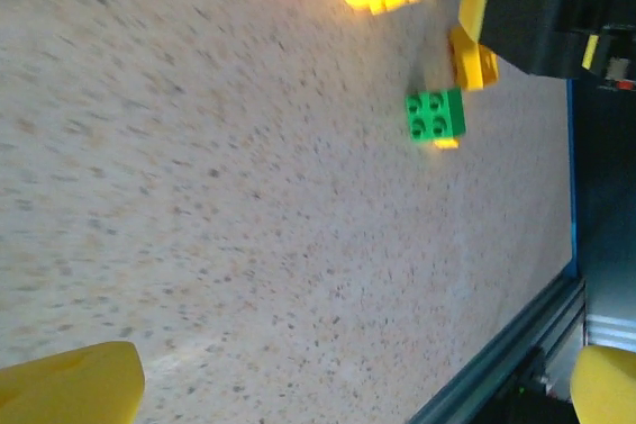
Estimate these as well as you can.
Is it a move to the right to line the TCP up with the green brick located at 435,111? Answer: Yes.
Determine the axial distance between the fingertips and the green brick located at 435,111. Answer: 0.212 m.
